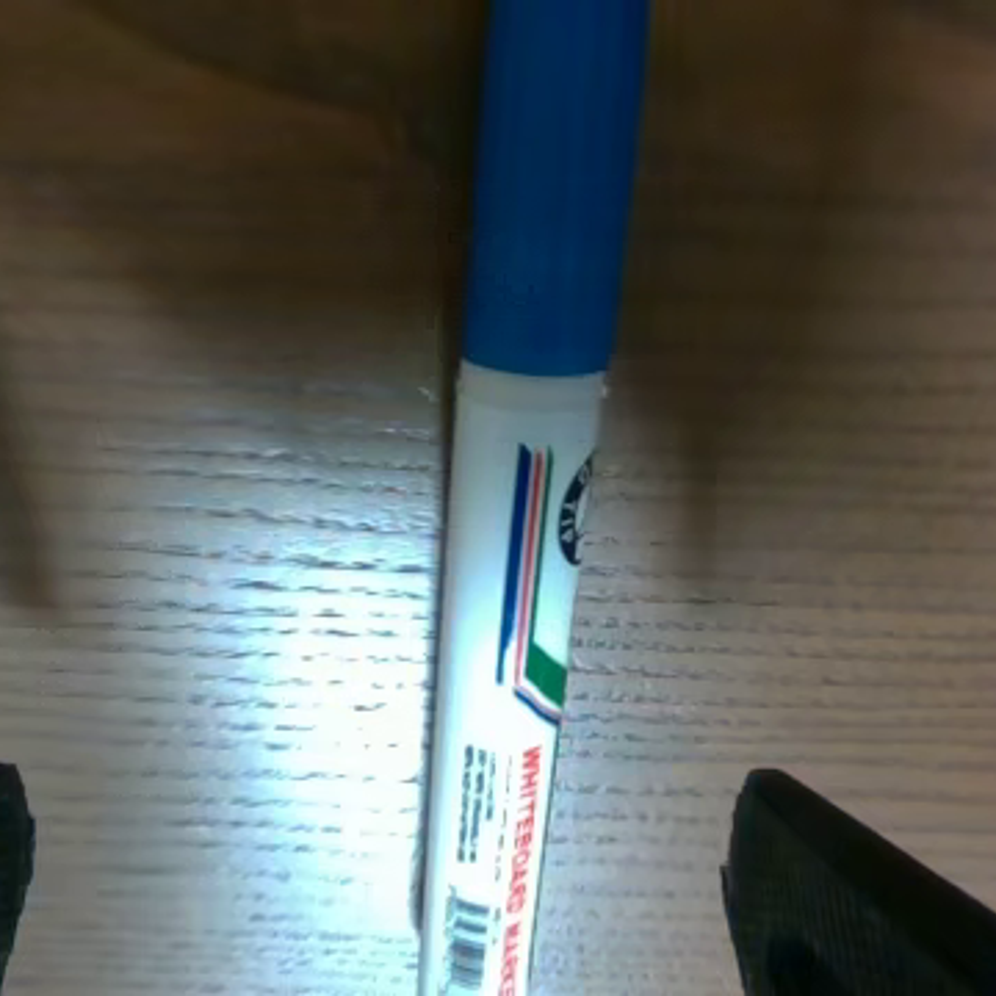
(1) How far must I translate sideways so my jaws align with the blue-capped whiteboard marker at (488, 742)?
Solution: 14 mm right
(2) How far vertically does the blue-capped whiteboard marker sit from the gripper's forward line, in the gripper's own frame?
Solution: 5 mm up
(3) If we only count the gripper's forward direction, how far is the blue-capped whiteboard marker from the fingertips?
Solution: 6 mm
